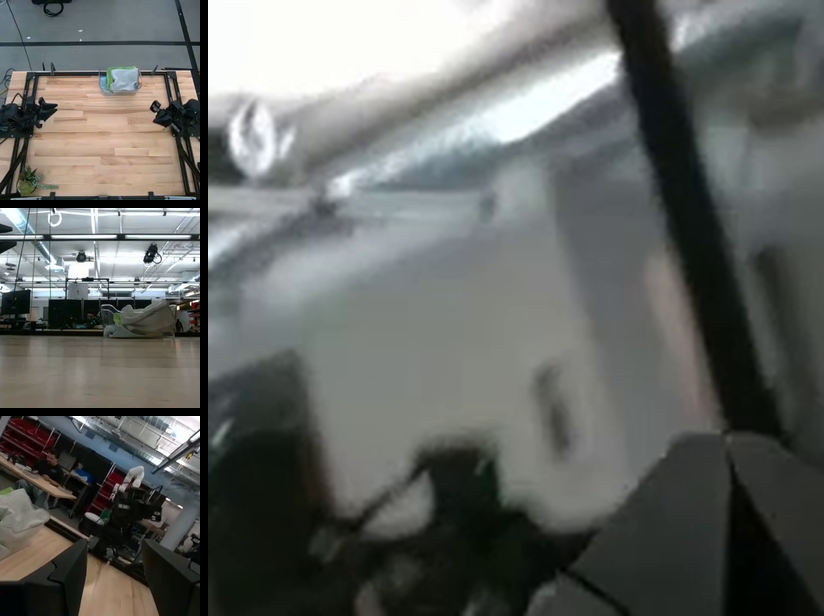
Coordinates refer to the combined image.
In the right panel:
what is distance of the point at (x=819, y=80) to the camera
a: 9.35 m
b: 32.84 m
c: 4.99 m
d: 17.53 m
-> c
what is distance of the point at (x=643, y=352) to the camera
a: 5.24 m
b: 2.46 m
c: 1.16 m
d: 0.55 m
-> a
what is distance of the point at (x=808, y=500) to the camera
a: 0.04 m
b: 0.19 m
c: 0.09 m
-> c
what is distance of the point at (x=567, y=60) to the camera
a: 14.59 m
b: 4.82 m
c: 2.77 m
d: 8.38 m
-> b
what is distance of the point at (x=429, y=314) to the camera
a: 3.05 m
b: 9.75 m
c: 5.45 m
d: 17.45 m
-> c
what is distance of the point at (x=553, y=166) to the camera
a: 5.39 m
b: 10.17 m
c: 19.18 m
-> a
